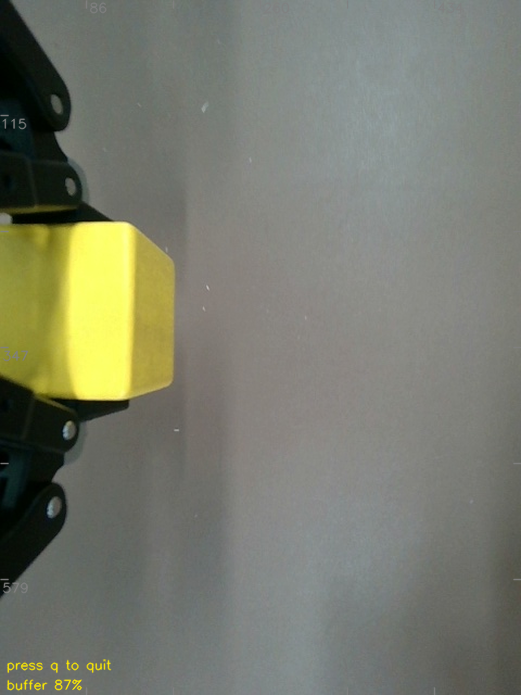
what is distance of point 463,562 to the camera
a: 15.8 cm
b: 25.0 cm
b
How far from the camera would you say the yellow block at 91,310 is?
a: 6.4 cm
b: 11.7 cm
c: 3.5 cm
b
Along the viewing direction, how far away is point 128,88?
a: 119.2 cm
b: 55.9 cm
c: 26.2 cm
c
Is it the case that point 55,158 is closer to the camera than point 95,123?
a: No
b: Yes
b
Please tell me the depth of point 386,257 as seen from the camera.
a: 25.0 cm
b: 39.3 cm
a
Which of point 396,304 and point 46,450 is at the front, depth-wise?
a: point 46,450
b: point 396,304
a
